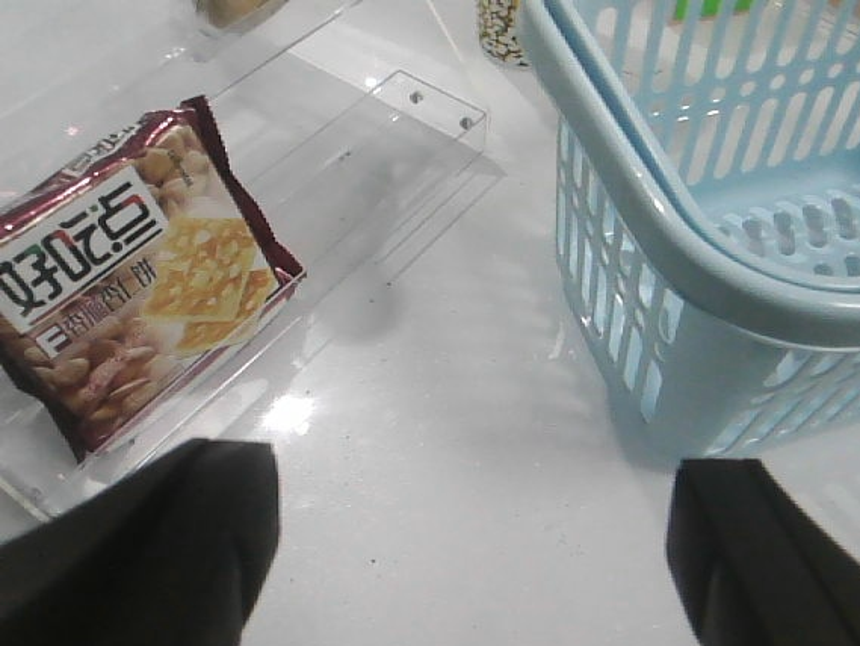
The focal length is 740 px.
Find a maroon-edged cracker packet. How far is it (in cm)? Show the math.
Position in the image: (129, 282)
Edge pixels: (61, 169), (198, 373)
Apparent size = sqrt((198 - 61)^2 + (373 - 169)^2) = 246 px
Physical size: about 11.5 cm
Depth = focal length * physical size / apparent size = 740 * 11.5 / 246 = 34.6 cm
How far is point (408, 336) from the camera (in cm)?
42.9
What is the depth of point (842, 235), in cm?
47.3
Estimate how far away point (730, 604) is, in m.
0.08
